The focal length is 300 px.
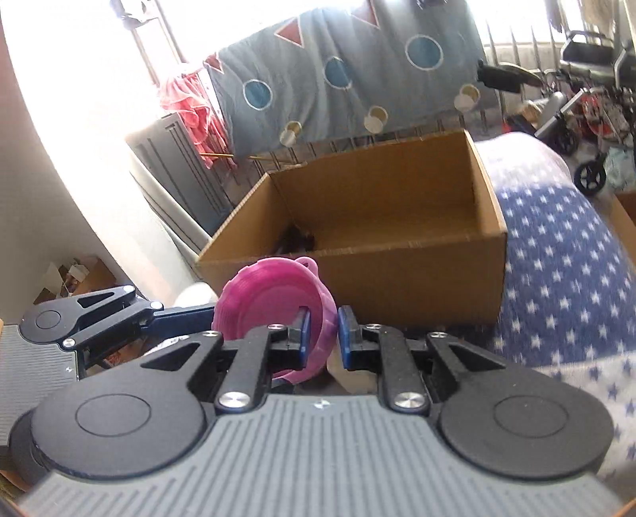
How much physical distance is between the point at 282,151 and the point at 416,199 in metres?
1.932

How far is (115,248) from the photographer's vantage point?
0.988m

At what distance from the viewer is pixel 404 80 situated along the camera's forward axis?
1614mm

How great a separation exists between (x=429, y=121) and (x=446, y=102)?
17.9cm

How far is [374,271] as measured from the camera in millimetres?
261

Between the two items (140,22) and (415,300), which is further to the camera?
(140,22)

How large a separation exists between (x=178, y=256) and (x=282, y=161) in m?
1.248

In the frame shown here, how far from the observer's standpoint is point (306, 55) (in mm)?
1643

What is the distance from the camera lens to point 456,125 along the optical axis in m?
1.774

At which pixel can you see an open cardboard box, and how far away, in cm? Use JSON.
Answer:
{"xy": [398, 275], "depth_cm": 25.5}

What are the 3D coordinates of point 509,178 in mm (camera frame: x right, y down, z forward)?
(335, -119, 448)

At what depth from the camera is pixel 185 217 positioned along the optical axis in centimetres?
134.9

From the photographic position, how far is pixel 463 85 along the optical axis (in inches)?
60.01

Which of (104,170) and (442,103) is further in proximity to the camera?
(442,103)

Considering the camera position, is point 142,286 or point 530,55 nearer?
point 142,286

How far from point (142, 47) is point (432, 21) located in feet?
7.469

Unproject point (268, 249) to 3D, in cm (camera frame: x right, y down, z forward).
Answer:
(-8.7, 0.6, 47.7)

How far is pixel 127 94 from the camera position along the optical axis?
168.6 cm
